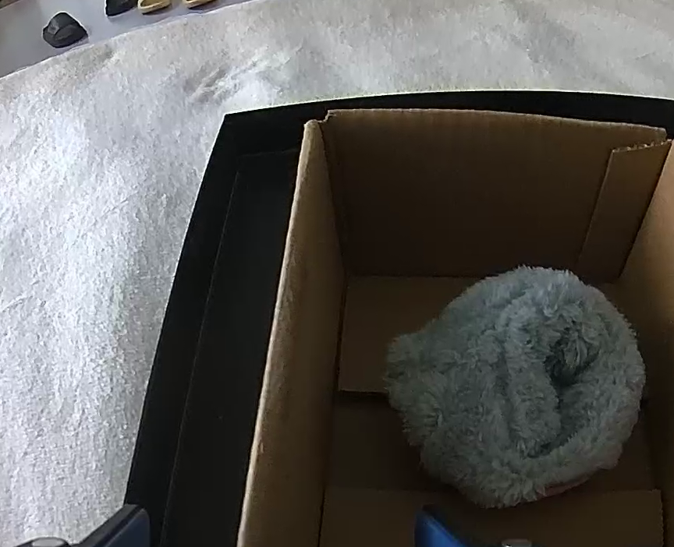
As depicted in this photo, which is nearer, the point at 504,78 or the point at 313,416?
the point at 313,416

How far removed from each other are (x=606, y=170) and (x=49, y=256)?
1.036 feet

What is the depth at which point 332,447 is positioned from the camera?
8.38 inches

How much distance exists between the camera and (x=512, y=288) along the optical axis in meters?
0.181

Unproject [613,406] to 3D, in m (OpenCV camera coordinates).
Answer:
(0.090, 0.039, 0.169)

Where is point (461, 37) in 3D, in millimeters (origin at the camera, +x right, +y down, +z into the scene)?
(105, -201, 452)

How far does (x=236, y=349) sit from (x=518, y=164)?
5.78 inches

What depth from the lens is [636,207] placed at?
0.222 metres

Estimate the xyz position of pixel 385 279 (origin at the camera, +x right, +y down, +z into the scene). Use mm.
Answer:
(22, 2, 267)

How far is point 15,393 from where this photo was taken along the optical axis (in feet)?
0.869

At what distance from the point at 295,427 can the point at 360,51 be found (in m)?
0.377

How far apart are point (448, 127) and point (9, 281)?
0.280 metres

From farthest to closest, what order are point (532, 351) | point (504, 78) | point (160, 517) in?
1. point (504, 78)
2. point (160, 517)
3. point (532, 351)

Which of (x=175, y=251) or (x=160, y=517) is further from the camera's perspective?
(x=175, y=251)

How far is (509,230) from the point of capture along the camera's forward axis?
241 millimetres

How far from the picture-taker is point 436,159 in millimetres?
222

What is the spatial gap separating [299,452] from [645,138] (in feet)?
0.570

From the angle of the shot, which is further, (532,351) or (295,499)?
(532,351)

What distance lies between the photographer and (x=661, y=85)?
0.391 meters

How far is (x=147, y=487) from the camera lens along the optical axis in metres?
0.204

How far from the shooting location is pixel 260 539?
0.116 metres

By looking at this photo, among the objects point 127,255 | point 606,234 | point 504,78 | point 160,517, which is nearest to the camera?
point 160,517

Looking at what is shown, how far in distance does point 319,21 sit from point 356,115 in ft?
1.090
